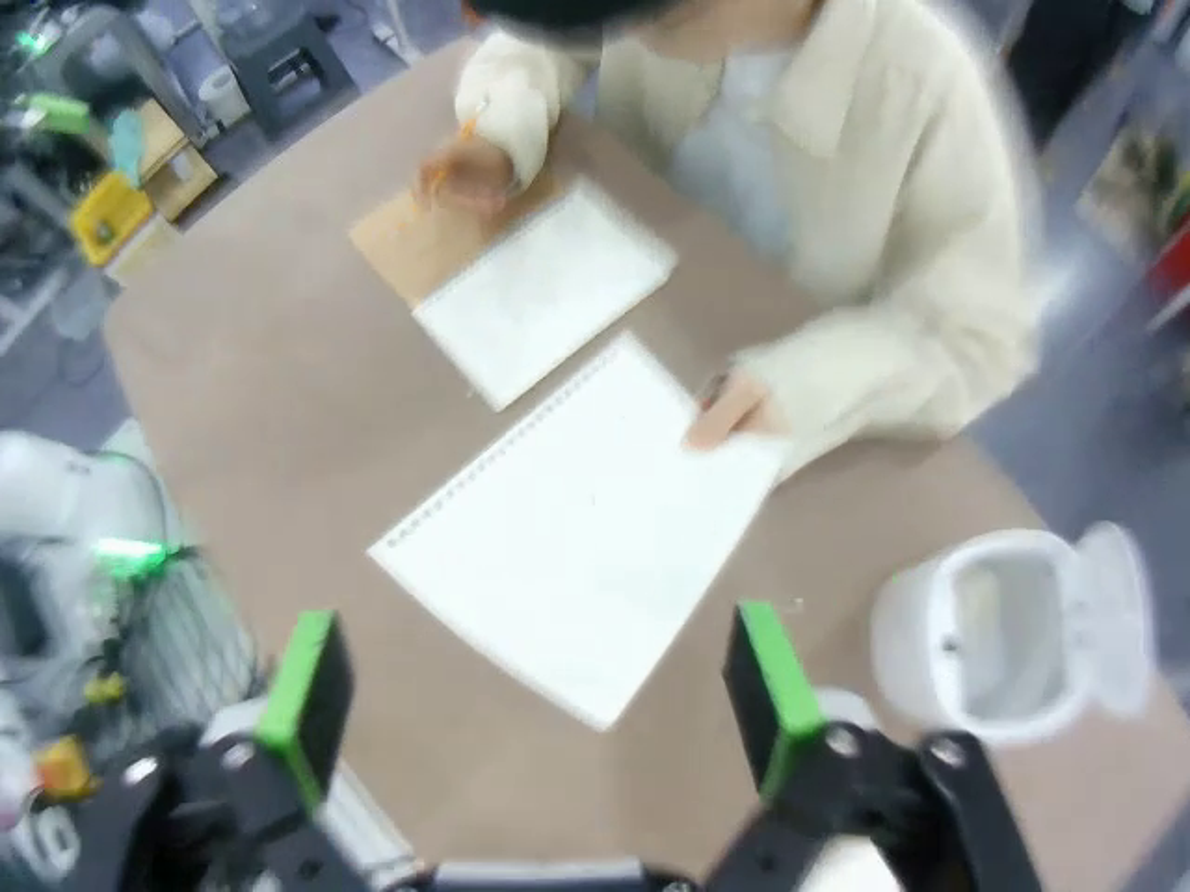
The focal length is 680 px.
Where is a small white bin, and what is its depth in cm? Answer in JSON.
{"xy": [1018, 630], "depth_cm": 42.8}
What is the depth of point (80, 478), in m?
0.60
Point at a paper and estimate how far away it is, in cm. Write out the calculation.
Pixel: (581, 264)
Edge pixels: (455, 361), (633, 221)
Apparent size = sqrt((633 - 455)^2 + (361 - 221)^2) = 226 px
Physical size ≈ 21.4 cm
Depth = focal length * physical size / apparent size = 680 * 21.4 / 226 = 64.4 cm
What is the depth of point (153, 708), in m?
0.67
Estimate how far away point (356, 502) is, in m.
0.57
